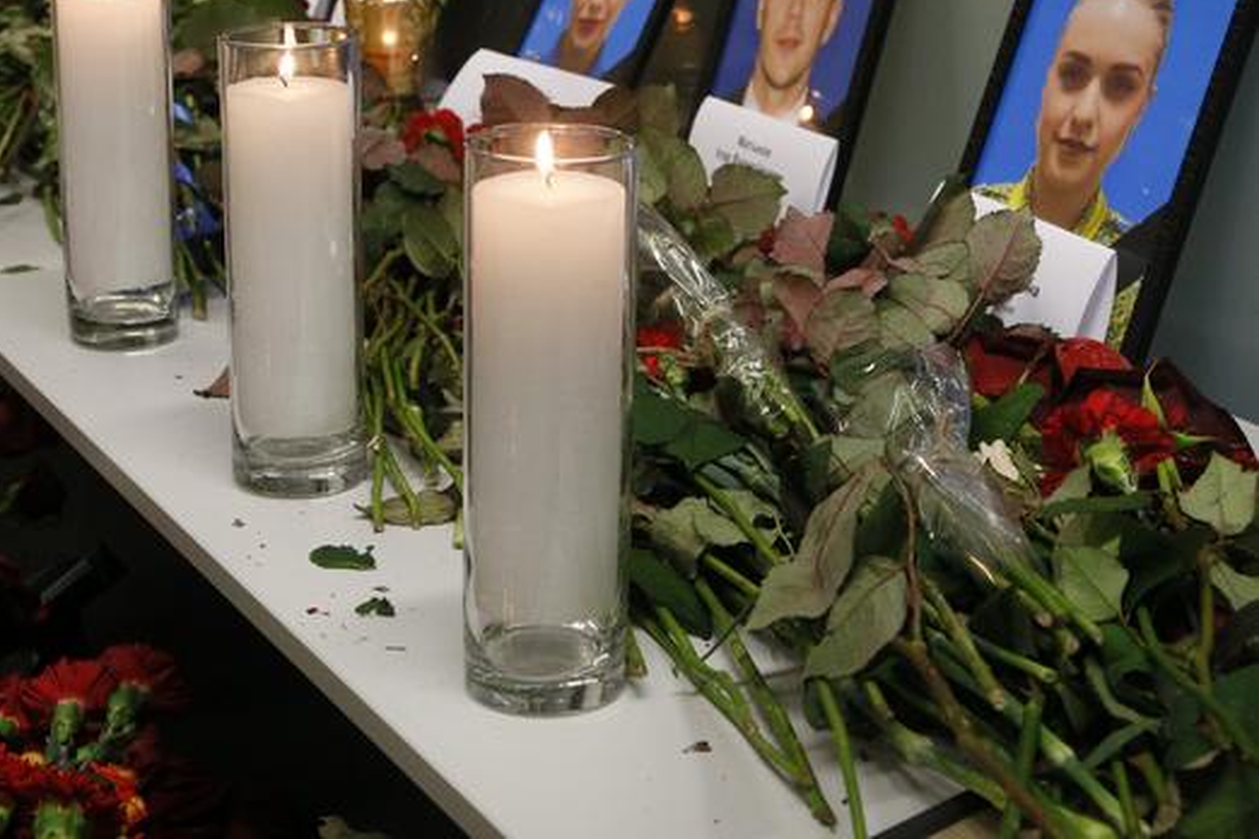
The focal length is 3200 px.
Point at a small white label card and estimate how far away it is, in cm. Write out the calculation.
Location: (524, 71)
Opposite edges: (449, 85), (606, 83)
Size in pixels = √((606 − 449)² + (85 − 83)²) = 157 px
True size ≈ 13.3 cm
Depth = focal length × true size ÷ size in pixels = 3200 × 13.3 ÷ 157 = 271.1 cm
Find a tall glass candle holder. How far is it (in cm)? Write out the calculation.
Location: (546, 415)
Opposite edges: (546, 710), (551, 126)
Size in pixels = √((551 − 546)² + (710 − 126)²) = 584 px
True size ≈ 32.9 cm
Depth = focal length × true size ÷ size in pixels = 3200 × 32.9 ÷ 584 = 180.3 cm
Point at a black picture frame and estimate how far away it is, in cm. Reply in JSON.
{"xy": [874, 6], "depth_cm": 253.5}
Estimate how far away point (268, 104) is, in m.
2.03
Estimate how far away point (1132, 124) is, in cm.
228.5
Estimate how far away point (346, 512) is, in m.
2.06
